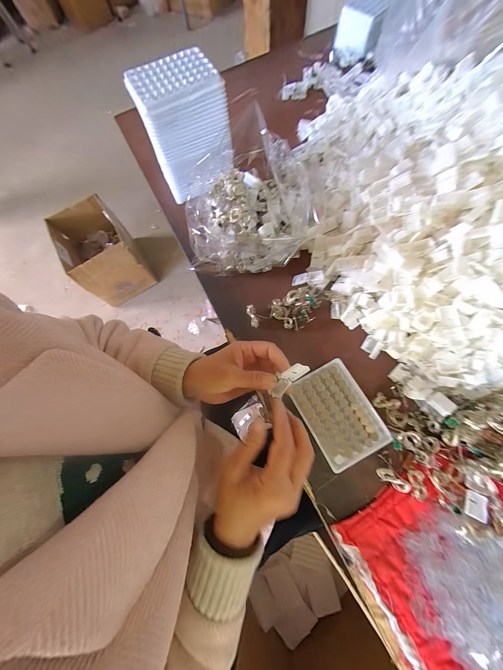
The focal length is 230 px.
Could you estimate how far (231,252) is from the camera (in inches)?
15.77

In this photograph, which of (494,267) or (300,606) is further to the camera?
(300,606)

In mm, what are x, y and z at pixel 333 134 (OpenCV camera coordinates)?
(159, -391, 443)

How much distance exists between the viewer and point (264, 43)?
3.534 ft

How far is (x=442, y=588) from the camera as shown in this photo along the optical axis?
0.262 meters

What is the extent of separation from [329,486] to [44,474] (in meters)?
0.313

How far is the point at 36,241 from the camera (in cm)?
155.7

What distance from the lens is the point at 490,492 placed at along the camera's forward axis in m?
0.269

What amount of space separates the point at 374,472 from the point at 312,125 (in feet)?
2.166

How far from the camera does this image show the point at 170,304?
3.989 ft

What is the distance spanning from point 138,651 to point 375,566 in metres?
0.271

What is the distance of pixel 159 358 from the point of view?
306 mm

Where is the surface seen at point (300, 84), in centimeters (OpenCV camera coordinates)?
(11.8, -59.9, 54.5)

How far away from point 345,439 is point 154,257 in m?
1.474

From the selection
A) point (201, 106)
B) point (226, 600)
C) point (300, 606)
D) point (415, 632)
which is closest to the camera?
point (226, 600)

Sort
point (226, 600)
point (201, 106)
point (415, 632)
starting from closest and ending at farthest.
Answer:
1. point (226, 600)
2. point (415, 632)
3. point (201, 106)

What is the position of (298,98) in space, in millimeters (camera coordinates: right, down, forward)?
(115, -579, 556)

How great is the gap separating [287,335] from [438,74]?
476 mm

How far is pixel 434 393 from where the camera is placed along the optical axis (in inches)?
11.78

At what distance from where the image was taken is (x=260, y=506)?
215mm

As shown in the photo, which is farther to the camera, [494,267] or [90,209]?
[90,209]

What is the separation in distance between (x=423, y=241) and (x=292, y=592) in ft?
3.425

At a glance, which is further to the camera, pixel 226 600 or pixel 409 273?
pixel 409 273
